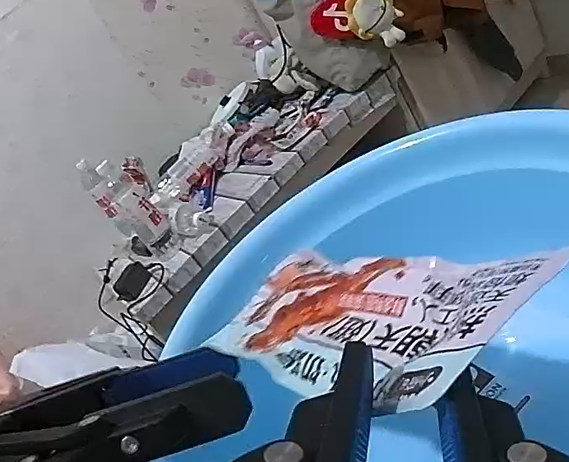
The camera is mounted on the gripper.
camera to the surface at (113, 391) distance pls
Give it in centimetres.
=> ~20.2 centimetres
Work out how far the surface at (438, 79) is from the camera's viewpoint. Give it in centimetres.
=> ~121.2 centimetres
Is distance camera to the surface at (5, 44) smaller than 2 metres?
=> Yes
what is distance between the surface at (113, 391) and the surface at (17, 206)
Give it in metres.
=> ~1.118 metres
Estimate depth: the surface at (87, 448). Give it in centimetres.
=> ~12.8 centimetres
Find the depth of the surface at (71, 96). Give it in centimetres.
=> ~116.9 centimetres
